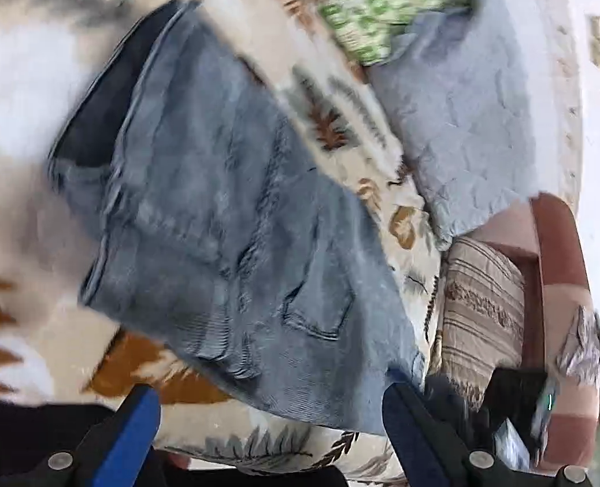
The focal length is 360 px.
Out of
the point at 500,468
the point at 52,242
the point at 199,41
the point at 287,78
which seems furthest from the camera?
the point at 287,78

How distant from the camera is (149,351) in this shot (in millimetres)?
176

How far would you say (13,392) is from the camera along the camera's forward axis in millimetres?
120

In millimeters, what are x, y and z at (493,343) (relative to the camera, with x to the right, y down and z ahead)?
(547, 257, 857)

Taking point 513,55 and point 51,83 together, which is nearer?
point 51,83

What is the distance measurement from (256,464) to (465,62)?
0.719 m

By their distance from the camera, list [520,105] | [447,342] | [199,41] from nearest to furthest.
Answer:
[199,41]
[520,105]
[447,342]

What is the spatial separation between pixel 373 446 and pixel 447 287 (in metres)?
0.586

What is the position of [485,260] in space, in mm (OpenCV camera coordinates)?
(571, 37, 990)

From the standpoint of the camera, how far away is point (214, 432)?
0.740 ft

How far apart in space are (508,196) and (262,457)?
0.907 m

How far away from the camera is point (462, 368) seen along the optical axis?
783 mm

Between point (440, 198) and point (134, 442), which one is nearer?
point (134, 442)

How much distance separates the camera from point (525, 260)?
1079mm

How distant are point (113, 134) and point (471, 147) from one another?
77.0 cm

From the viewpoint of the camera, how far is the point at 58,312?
0.440 ft

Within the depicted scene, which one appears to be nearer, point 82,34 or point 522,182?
point 82,34

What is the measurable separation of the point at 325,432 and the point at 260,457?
91 mm

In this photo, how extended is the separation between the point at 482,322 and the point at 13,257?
3.300 ft

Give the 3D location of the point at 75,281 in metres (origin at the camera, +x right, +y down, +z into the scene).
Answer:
(-0.104, 0.015, 0.142)

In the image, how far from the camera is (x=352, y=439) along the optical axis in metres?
0.394

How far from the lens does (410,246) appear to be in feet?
2.354

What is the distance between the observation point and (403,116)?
661 millimetres
